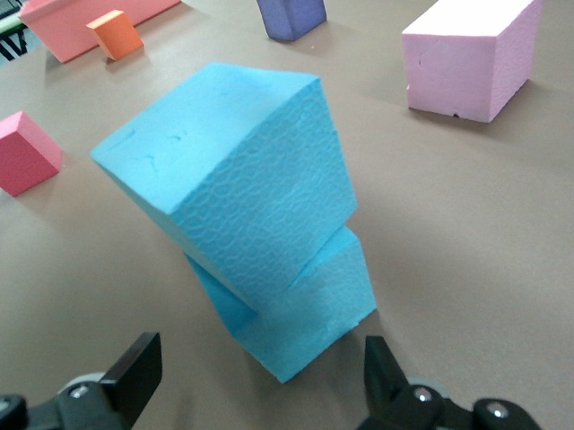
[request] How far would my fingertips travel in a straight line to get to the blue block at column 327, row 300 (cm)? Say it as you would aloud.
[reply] Four centimetres
